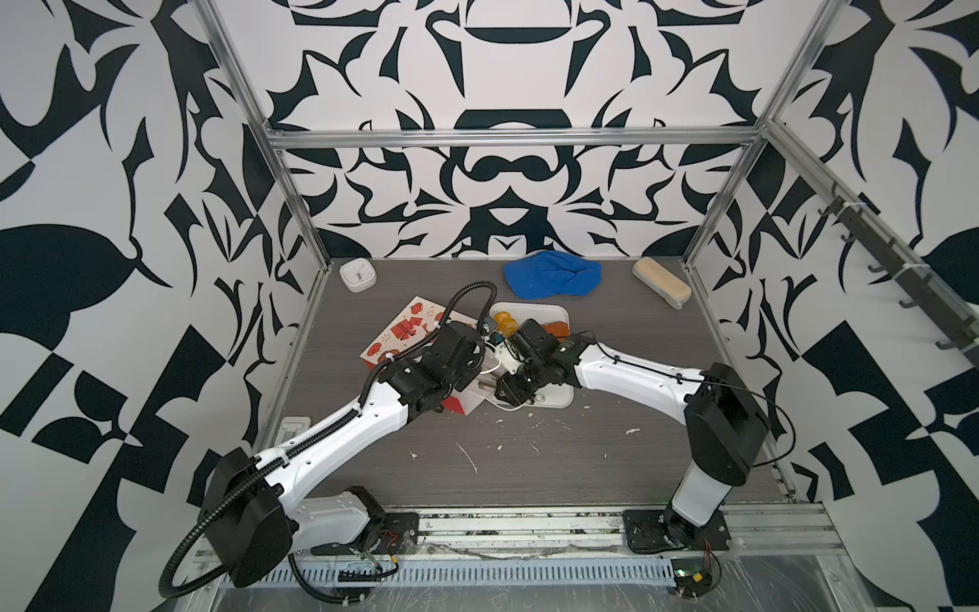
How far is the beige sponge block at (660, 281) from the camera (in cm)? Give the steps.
Edge pixels: (633, 261), (688, 301)
Real size ≈ 18.9 cm
Apparent size = √((688 − 633)² + (301 − 261)²) = 68 px
Focal length ≈ 390 px
Distance from the camera = focal length × real size ÷ apparent size = 390 × 18.9 ÷ 68 = 108.4 cm
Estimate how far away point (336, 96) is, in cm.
88.5
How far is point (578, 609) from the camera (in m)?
0.68
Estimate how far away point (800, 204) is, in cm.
83.6
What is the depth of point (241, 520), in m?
0.39
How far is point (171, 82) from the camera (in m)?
0.69
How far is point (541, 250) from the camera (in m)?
1.25
